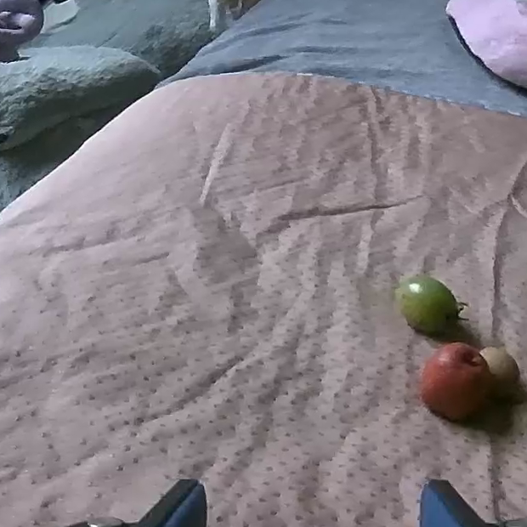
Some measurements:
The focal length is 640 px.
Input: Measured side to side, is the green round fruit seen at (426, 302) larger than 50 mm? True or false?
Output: False.
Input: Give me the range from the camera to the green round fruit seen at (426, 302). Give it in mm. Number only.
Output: 352
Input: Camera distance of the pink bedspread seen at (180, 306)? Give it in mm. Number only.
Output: 343
